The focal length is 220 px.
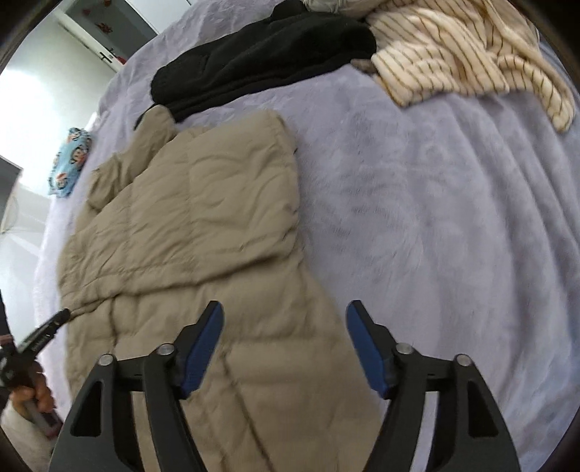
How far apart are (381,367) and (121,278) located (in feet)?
0.846

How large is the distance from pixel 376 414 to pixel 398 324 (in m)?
0.073

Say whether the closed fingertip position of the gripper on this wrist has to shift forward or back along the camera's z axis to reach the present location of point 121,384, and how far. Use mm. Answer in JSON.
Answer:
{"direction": "back", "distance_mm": 72}

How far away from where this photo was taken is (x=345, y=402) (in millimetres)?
131

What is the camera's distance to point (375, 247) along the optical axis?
173 millimetres

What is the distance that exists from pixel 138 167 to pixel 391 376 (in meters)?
0.355

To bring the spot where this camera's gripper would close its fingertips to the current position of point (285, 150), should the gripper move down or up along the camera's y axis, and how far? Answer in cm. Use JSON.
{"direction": "up", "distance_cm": 12.9}

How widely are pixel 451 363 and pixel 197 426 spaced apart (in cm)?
21.0

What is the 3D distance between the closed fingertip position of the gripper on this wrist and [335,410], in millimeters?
92

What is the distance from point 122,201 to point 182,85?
0.272 meters

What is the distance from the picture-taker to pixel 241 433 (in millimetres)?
138

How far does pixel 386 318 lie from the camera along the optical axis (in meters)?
0.146

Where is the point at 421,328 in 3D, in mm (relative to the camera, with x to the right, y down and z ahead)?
(107, 62, 139)

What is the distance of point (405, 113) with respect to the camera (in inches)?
8.52

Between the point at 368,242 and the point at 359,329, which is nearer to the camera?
the point at 359,329

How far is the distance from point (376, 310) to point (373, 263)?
37 millimetres

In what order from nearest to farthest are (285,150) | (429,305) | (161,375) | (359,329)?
(161,375) < (359,329) < (429,305) < (285,150)

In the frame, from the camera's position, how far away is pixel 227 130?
22.2 centimetres

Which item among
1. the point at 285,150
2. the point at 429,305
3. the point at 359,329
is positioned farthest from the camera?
the point at 285,150

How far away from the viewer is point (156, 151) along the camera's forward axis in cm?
26.3

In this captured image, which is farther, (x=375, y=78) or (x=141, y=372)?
(x=375, y=78)

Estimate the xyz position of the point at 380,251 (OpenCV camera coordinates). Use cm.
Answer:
(8.0, 0.3, 17.0)

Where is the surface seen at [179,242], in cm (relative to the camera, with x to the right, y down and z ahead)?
(-9.8, -0.5, 19.7)

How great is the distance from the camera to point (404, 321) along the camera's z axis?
142 mm

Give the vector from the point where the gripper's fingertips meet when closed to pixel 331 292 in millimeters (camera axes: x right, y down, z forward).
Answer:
(37, -1, 41)

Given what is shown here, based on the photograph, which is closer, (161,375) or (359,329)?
(161,375)

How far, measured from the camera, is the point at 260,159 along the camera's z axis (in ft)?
0.649
